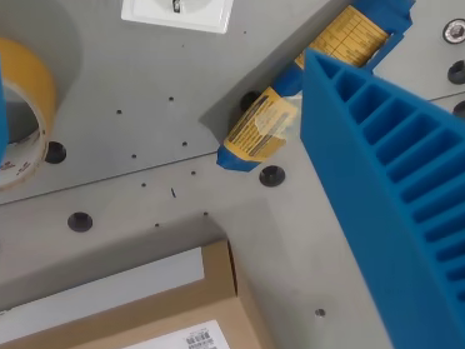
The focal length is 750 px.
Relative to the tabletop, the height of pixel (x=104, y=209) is 0.0 in.
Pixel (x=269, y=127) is 1.2 in above the tabletop.
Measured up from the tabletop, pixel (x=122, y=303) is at 1.4 in.
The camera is 17.3 in above the tabletop.
